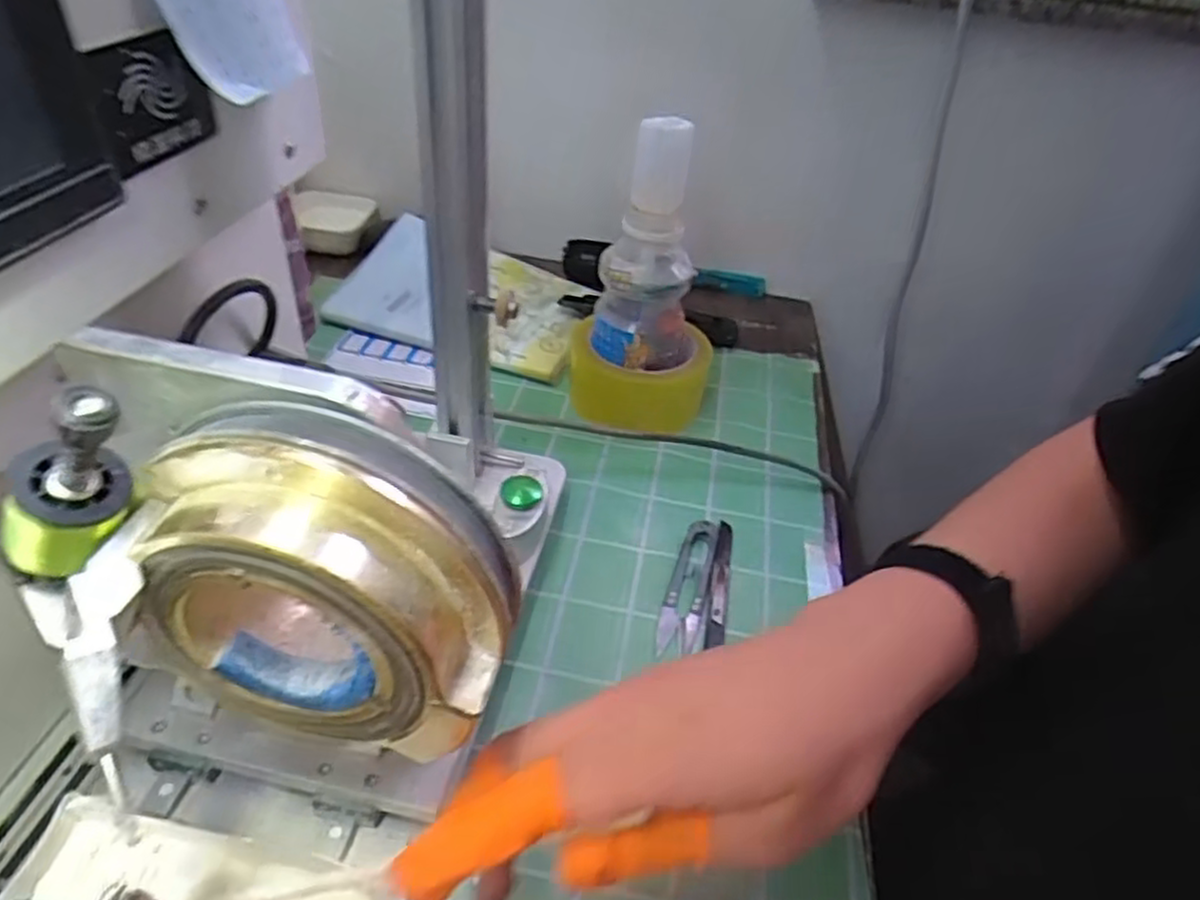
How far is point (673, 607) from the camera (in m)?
0.435
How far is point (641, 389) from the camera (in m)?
0.533
